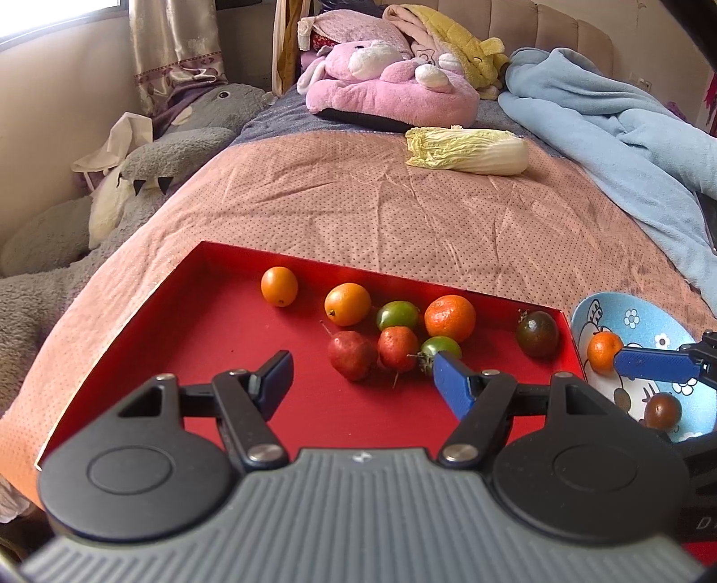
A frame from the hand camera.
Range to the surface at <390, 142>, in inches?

22.2

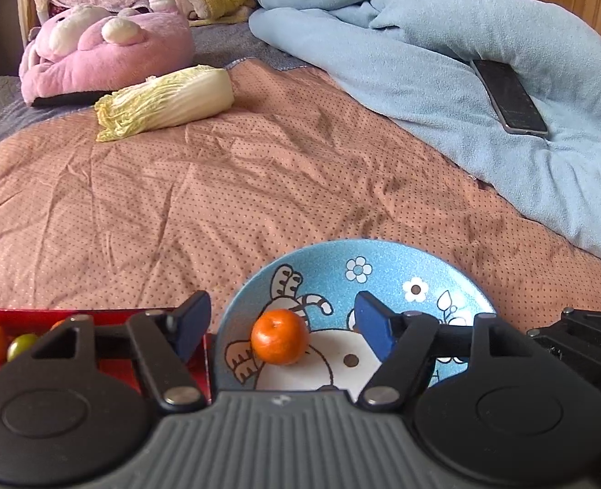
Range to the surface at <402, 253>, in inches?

10.8

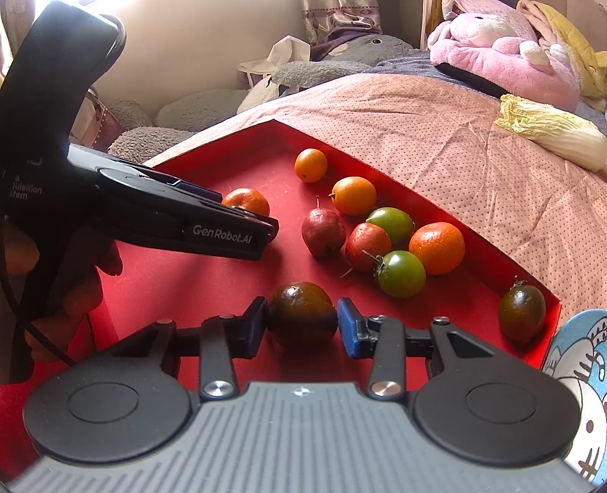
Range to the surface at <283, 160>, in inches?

11.6

